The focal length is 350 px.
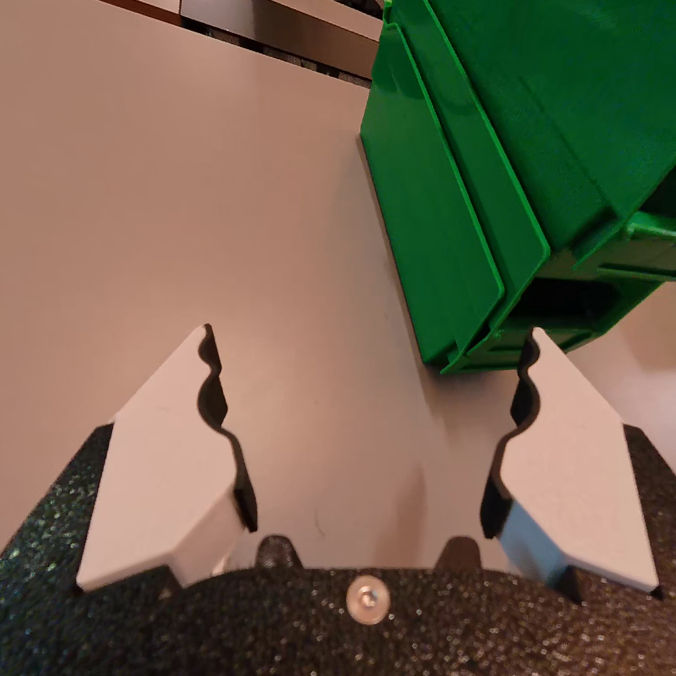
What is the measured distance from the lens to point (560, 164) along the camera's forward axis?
0.488 ft

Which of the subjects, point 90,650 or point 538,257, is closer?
point 90,650

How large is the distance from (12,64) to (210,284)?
0.22m

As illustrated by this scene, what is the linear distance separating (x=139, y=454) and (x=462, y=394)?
230mm

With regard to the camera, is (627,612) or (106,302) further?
(106,302)

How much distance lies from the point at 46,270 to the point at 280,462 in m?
0.17

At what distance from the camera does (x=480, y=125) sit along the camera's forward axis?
0.602ft

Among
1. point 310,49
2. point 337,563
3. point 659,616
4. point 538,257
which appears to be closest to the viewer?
point 659,616

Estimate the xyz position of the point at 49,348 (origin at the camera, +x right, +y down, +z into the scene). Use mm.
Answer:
(-150, 7, 203)

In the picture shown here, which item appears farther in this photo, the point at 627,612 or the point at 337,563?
the point at 337,563

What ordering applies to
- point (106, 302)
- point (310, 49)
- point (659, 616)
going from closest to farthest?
point (659, 616) → point (106, 302) → point (310, 49)

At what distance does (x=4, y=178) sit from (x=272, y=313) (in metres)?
0.18

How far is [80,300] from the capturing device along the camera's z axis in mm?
220

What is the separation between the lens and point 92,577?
0.191ft

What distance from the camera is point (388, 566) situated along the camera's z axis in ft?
0.63

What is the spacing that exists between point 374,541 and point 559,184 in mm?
205

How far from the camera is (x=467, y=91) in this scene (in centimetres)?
19.4

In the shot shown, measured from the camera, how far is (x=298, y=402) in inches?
8.88

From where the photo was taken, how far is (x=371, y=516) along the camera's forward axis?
0.667 feet

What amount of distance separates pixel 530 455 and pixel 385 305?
0.22 meters

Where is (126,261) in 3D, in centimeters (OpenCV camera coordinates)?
(-13.0, -4.6, 23.9)

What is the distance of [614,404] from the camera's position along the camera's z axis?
30.3 cm

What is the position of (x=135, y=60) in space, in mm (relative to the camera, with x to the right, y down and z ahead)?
(-166, -230, 329)
